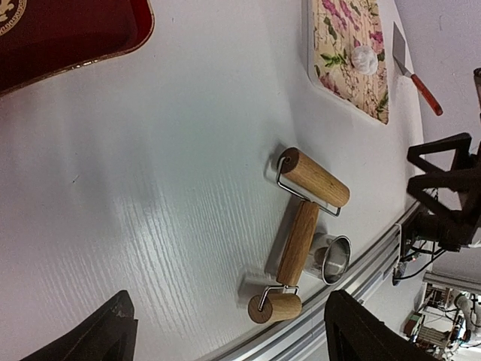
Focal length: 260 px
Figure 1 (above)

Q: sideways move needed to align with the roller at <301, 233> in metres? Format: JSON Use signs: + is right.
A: {"right_m": 0.067}
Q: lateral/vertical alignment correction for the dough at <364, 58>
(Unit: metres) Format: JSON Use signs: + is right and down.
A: {"right_m": 0.183, "down_m": -0.107}
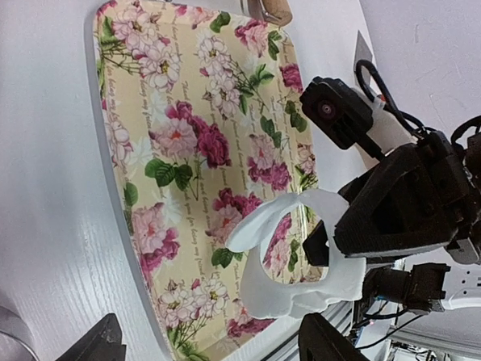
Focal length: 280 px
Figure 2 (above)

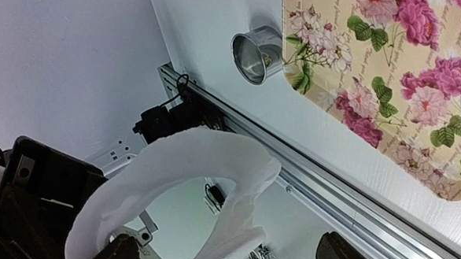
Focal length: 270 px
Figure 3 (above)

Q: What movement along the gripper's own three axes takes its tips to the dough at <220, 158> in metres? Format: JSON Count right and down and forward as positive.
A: {"right_m": -0.006, "down_m": -0.024, "forward_m": 0.025}
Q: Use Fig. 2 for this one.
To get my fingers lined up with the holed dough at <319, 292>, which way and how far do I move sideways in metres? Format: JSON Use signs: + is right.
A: {"right_m": 0.059}
